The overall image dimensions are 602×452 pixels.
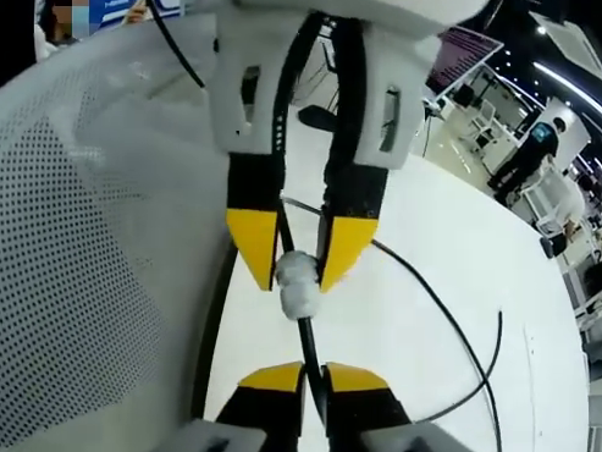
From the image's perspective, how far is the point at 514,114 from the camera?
3865 mm

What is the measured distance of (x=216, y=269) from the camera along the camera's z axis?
10.48 inches

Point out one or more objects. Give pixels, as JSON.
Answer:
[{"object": "black cable", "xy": [311, 348]}]

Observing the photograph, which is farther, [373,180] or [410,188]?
[410,188]

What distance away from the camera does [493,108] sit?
3295 mm

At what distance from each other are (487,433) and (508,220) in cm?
68.2

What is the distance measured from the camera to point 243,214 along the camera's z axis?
0.102 m

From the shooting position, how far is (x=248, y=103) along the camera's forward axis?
86 millimetres

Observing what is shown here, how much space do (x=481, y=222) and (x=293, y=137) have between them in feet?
1.632

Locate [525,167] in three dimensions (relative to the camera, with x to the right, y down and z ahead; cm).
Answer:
(305.1, -90.6, 247.8)

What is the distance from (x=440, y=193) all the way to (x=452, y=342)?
36.1 cm

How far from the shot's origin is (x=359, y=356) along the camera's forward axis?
0.246 meters

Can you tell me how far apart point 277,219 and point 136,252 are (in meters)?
0.220

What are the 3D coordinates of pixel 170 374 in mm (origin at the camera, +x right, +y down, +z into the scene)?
(-121, 129, 182)

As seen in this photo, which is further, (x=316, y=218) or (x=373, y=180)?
(x=316, y=218)

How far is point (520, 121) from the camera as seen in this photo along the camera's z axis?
377.7 centimetres

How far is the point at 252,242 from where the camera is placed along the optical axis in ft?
0.350

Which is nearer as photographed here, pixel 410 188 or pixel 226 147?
pixel 226 147
